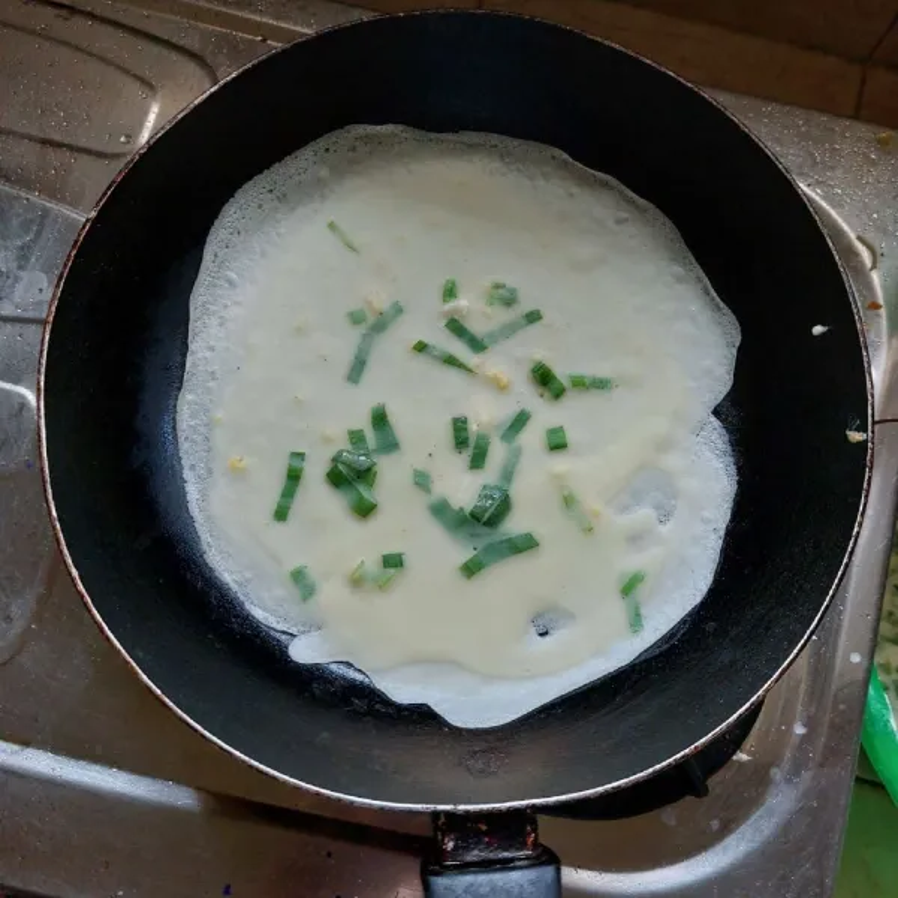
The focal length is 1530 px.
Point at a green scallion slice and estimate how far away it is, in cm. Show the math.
Position in the image: (370, 340)
Edges: (347, 379), (395, 303)
Size in pixels = √((395 − 347)² + (379 − 303)²) = 90 px
Actual size ≈ 2.8 cm
Depth = focal length × actual size ÷ size in pixels = 1530 × 2.8 ÷ 90 = 47.6 cm
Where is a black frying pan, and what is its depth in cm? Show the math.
Position in the image: (759, 413)
Edges: (47, 443), (867, 389)
Size in pixels = √((867 − 47)² + (443 − 389)²) = 822 px
Actual size ≈ 24.9 cm
Depth = focal length × actual size ÷ size in pixels = 1530 × 24.9 ÷ 822 = 46.3 cm
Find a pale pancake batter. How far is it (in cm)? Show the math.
Position in the image: (560, 496)
Edges: (300, 154), (609, 666)
Size in pixels = √((609 − 300)² + (666 − 154)²) = 598 px
Actual size ≈ 18.6 cm
Depth = focal length × actual size ÷ size in pixels = 1530 × 18.6 ÷ 598 = 47.6 cm
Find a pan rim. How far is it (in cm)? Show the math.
Position in the image: (443, 805)
Edges: (48, 315), (838, 578)
Size in pixels = √((838 − 48)² + (578 − 315)²) = 833 px
Actual size ≈ 23.1 cm
Depth = focal length × actual size ÷ size in pixels = 1530 × 23.1 ÷ 833 = 42.4 cm
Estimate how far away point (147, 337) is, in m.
0.474
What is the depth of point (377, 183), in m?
0.488
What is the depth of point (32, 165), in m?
0.502
